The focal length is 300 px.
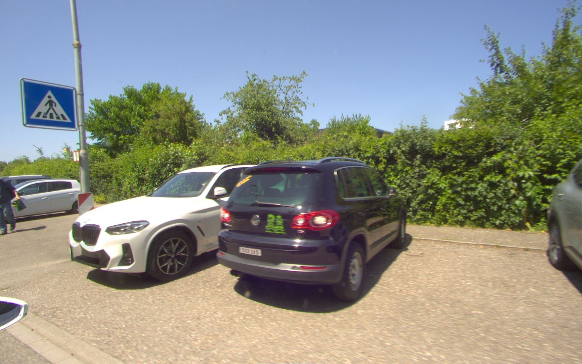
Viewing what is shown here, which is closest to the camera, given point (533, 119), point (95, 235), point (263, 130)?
point (95, 235)

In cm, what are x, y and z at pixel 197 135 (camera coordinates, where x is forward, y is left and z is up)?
(1851, 582, 311)

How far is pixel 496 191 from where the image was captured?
261 inches

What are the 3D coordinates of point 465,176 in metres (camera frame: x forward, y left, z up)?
(7.11, -4.16, 0.25)

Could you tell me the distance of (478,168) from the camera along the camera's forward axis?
694 cm

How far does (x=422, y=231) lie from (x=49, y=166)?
2337cm

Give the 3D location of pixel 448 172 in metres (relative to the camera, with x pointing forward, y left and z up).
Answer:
(7.30, -3.85, 0.35)

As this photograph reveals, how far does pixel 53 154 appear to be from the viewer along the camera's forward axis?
906 inches

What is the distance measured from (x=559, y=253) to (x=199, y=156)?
36.9 feet

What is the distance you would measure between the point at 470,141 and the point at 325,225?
223 inches

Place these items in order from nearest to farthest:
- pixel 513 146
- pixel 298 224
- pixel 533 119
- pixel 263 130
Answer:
pixel 298 224 < pixel 513 146 < pixel 533 119 < pixel 263 130

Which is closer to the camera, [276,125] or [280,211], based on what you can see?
[280,211]

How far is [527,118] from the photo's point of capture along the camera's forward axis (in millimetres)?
7660

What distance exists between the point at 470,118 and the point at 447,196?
13.4 ft

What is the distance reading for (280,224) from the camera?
312 cm

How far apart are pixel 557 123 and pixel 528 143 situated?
0.72m

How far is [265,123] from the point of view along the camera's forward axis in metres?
16.4

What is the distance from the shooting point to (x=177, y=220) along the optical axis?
446cm

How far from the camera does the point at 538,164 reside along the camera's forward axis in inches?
257

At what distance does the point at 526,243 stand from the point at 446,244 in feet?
4.55

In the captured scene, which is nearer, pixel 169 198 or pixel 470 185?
pixel 169 198

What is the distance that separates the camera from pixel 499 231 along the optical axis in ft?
21.6

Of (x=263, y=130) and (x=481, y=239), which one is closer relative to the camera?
(x=481, y=239)
